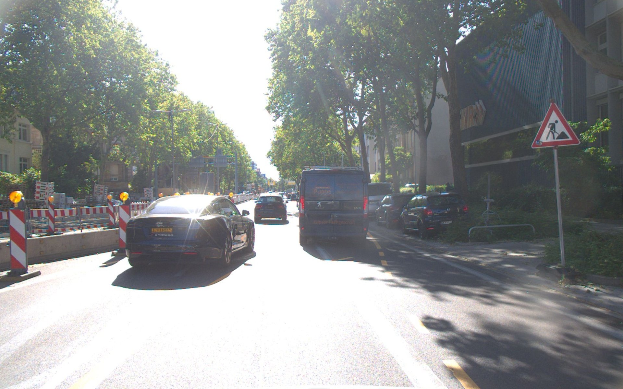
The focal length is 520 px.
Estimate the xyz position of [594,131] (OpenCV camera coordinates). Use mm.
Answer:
(14318, -2920, 26957)

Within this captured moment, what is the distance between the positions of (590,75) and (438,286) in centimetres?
2312

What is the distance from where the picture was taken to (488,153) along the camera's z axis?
17.7 meters

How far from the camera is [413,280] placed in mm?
9270

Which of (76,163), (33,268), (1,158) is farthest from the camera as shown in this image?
(76,163)

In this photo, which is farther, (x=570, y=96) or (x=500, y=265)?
(x=570, y=96)

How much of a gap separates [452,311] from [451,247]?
7828mm

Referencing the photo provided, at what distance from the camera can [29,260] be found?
11.0 meters

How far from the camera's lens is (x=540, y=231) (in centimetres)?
1530

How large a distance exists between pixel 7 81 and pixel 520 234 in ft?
113

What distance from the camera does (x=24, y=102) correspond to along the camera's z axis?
36354 mm

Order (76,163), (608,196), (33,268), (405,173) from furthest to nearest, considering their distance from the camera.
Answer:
(405,173) > (76,163) > (608,196) > (33,268)

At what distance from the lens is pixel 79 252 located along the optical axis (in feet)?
41.7

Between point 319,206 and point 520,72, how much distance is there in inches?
873

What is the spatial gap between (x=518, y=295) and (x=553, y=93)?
75.9 ft

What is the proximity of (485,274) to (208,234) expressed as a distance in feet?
17.2

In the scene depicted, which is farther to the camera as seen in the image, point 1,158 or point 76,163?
point 76,163

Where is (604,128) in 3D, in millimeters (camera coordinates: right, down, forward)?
(12349, -2588, 22510)

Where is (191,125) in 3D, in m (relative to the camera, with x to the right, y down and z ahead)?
(-18.25, -9.16, 76.30)

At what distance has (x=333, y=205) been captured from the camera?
1468 cm

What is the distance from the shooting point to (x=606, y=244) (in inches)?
371

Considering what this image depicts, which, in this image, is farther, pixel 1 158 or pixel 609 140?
pixel 1 158

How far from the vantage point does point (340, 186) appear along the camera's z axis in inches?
578
